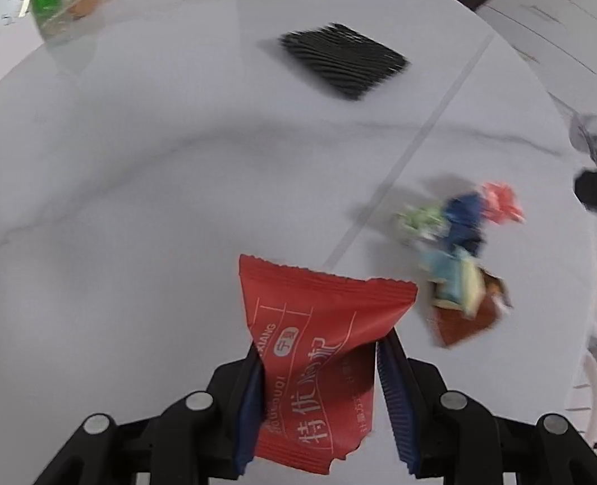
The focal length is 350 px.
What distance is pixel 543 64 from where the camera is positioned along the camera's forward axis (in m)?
1.386

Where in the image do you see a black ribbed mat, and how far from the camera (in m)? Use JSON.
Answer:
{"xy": [345, 59], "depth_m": 0.341}

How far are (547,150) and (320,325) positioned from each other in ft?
1.278

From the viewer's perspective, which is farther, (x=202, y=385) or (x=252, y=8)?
(x=252, y=8)

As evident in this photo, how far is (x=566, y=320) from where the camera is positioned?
0.773 ft

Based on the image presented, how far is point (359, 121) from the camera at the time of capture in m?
0.324

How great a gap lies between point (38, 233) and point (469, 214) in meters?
0.388

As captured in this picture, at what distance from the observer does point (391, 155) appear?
305 mm

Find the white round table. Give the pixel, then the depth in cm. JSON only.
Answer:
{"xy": [134, 227], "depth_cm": 27.3}

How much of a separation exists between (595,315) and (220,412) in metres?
1.512

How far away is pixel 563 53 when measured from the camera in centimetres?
123.7

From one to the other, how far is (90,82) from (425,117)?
1.389 ft

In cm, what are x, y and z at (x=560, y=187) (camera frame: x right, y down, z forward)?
(28.6, -6.5, 29.9)

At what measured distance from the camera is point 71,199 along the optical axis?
287mm

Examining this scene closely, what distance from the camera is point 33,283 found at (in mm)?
250

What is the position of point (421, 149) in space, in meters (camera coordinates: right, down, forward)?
(0.116, -0.091, 0.310)

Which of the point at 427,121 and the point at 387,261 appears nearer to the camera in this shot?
the point at 387,261

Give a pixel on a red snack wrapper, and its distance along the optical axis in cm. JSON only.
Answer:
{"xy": [320, 339], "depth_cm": 9.3}

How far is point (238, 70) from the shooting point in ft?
1.183

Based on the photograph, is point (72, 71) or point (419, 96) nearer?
point (419, 96)
